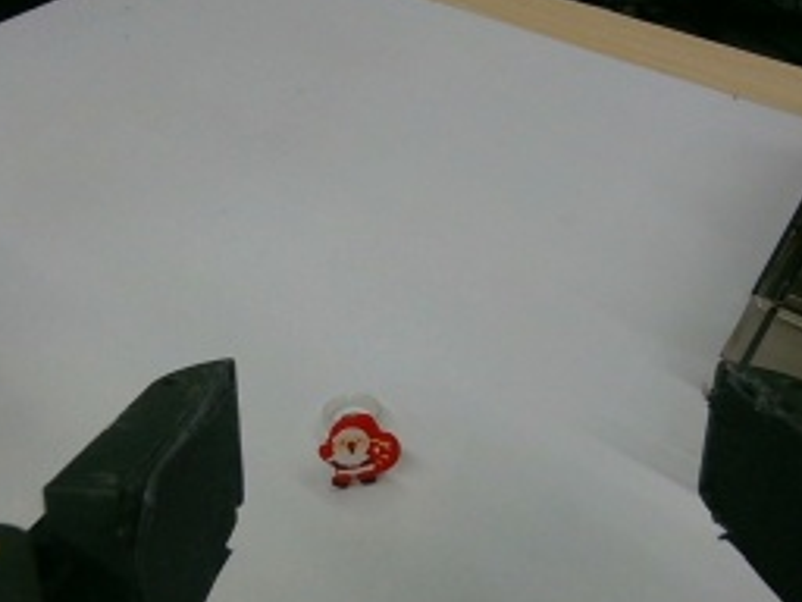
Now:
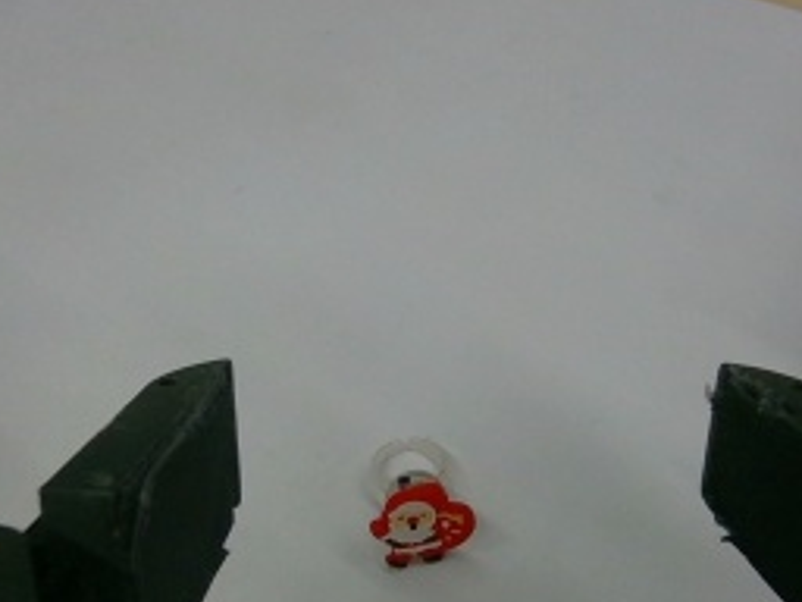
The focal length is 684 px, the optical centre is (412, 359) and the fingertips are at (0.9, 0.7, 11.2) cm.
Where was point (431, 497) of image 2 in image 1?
[366, 426]
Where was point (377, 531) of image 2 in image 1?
[324, 454]
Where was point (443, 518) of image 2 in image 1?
[374, 444]
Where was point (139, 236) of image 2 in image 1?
[140, 247]
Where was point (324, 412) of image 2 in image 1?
[287, 376]
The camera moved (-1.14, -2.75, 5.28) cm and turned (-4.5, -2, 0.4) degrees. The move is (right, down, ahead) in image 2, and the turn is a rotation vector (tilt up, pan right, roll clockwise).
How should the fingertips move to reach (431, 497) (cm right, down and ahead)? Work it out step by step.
In image 1: (366, 426)
Lens distortion: small
Corrected for the turn = (366, 426) rotated by (4.5, 2, -0.4) degrees = (390, 372)
Shift in y = 372 − 497 = -125 px
Pixels from centre = 372 − 359 = 13 px
Depth = (focal length × move down − pixels from centre × move ahead) / shift = (684 × (-2.75) − 13 × 5.28) / (-125) = (-1881 − 68.64) / (-125) = -1949.64 / (-125) = 15.6 cm
Right of the camera = (x − centre x) × depth / focal length = (431 − 412) × 15.6 / 684 = 0.4 cm
Down from the camera = (y − centre y) × depth / focal length = (497 − 359) × 15.6 / 684 = 3.1 cm
From the fingertips = (right, down, depth) − fingertips = (0.4, 3.1, 15.6) − (0.9, 0.7, 11.2) = (-0.5, 2.4, 4.4) cm
Is that point where the fingertips would close? no
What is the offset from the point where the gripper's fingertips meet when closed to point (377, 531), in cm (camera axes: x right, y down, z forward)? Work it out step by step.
In image 1: (324, 454)
Lens distortion: small
Corrected for the turn = (324, 454) rotated by (4.5, 2, -0.4) degrees = (349, 400)
Shift in y = 400 − 531 = -131 px
Pixels from centre = 400 − 359 = 41 px
Depth = (focal length × move down − pixels from centre × move ahead) / shift = (684 × (-2.75) − 41 × 5.28) / (-131) = (-1881 − 216.48) / (-131) = -2097.48 / (-131) = 16.0 cm
Right of the camera = (x − centre x) × depth / focal length = (377 − 412) × 16.0 / 684 = -0.8 cm
Down from the camera = (y − centre y) × depth / focal length = (531 − 359) × 16.0 / 684 = 4.0 cm
From the fingertips = (right, down, depth) − fingertips = (-0.8, 4.0, 16.0) − (0.9, 0.7, 11.2) = (-1.7, 3.3, 4.8) cm
Is that point where the fingertips would close? no
